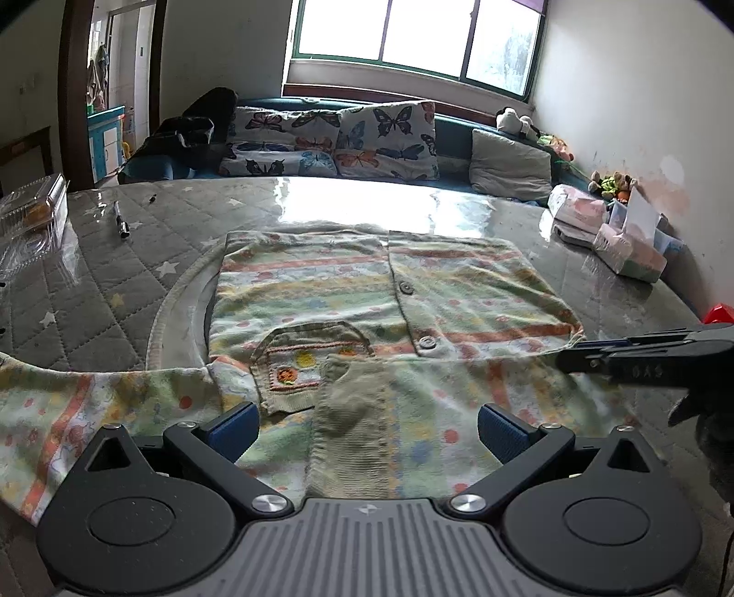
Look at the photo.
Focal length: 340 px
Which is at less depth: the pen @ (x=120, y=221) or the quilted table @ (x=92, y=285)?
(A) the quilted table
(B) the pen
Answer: A
